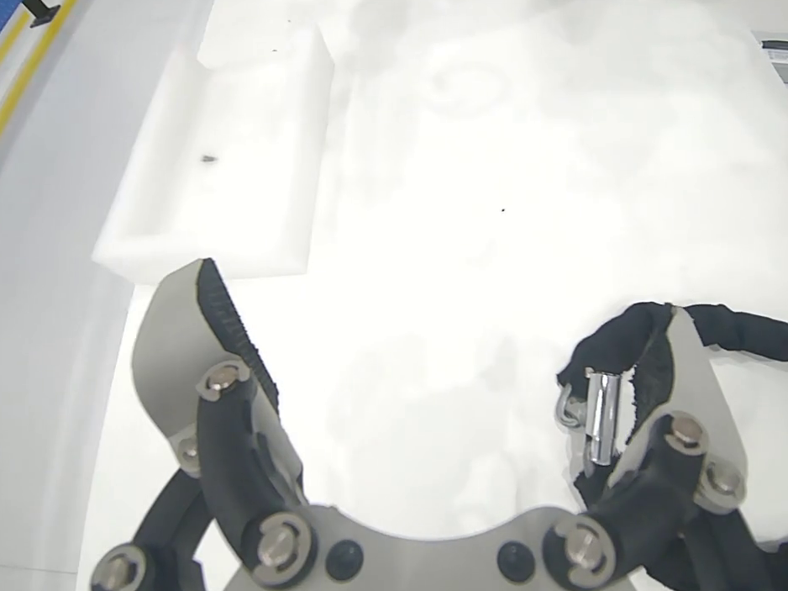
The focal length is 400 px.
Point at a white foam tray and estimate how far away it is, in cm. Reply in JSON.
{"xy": [215, 181], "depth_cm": 36.4}
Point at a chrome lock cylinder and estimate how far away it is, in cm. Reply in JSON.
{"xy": [601, 415], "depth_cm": 22.6}
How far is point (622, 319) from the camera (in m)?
0.265
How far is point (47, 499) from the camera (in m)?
0.877
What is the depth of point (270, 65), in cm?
41.7
